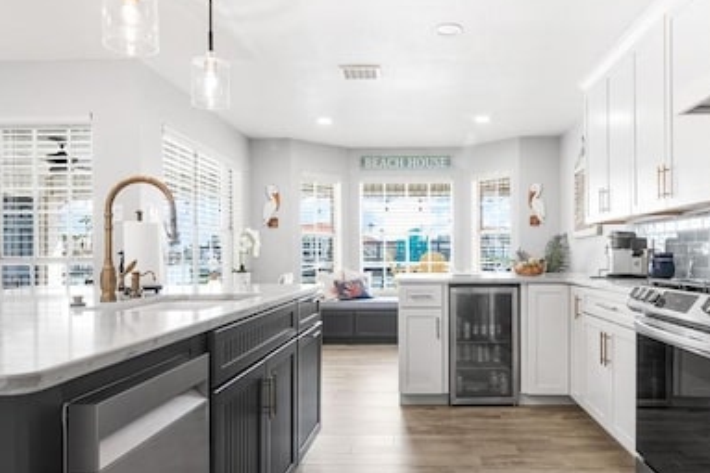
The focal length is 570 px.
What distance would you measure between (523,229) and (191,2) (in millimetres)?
4899

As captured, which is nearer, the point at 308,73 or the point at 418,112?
the point at 308,73

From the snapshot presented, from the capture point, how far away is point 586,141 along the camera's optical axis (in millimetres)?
4144

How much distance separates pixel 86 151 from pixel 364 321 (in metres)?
3.70

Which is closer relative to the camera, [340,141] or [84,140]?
[84,140]

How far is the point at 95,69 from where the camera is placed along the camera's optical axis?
456 cm

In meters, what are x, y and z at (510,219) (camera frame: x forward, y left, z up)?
(7.18, -2.04, 0.22)

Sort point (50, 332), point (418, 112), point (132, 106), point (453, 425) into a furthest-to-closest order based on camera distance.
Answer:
point (418, 112)
point (132, 106)
point (453, 425)
point (50, 332)

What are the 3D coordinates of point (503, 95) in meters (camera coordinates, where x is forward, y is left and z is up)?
(5.16, -1.39, 1.30)

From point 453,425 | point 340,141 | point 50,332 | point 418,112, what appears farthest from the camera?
point 340,141

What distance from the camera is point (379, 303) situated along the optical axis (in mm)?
7115

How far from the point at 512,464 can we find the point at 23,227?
160 inches

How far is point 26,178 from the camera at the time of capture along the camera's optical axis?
4.73 meters

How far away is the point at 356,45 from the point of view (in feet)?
13.1

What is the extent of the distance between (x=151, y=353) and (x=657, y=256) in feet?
10.1

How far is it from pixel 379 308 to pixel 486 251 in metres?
1.70

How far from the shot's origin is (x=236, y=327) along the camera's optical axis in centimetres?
190

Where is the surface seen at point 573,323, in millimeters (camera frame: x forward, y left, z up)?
(4065, -1641, -649)

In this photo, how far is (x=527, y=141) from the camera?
22.8 ft

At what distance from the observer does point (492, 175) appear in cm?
737

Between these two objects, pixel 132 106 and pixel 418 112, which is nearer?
pixel 132 106

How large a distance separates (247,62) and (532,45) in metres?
2.13

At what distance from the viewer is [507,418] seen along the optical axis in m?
3.87
